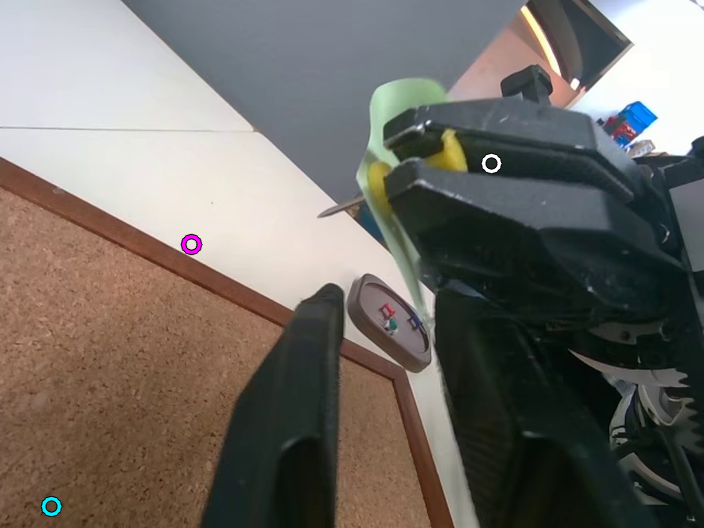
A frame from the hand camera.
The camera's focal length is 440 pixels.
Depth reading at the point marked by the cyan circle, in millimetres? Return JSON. {"answer_mm": 124}
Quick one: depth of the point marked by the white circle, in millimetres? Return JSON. {"answer_mm": 66}
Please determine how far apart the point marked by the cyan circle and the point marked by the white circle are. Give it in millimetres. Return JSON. {"answer_mm": 149}
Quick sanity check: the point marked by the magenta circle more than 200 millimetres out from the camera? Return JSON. {"answer": true}
